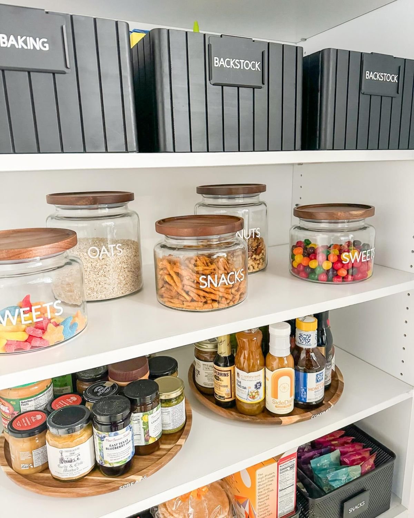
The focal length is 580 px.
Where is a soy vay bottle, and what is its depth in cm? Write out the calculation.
Position in the image: (308, 364)
Edge pixels: (305, 317), (310, 408)
Size in the image = sqrt((310 - 305)**2 + (408 - 317)**2) = 91 px
Real size ~ 18.3 cm
Distance from the camera = focal length * real size / size in the image = 580 * 18.3 / 91 = 116.6 cm
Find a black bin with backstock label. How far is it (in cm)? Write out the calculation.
Position in the image: (216, 92)
Edge pixels: (135, 84), (301, 101)
Size in the image = sqrt((301 - 135)**2 + (101 - 84)**2) = 167 px
Real size ~ 27.5 cm
Distance from the camera = focal length * real size / size in the image = 580 * 27.5 / 167 = 95.5 cm
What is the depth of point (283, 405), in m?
1.15
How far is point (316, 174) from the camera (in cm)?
141.0
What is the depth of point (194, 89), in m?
0.93
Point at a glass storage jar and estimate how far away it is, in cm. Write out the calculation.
Position in the image: (102, 239)
Edge pixels: (80, 192), (127, 294)
Size in the image = sqrt((127 - 80)**2 + (294 - 192)**2) = 112 px
Real size ~ 20.8 cm
Distance from the camera = focal length * real size / size in the image = 580 * 20.8 / 112 = 107.7 cm
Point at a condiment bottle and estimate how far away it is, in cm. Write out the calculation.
Position in the image: (279, 371)
Edge pixels: (279, 322), (279, 414)
Size in the image = 414 - 322 = 92 px
Real size ~ 18.0 cm
Distance from the camera = focal length * real size / size in the image = 580 * 18.0 / 92 = 113.5 cm
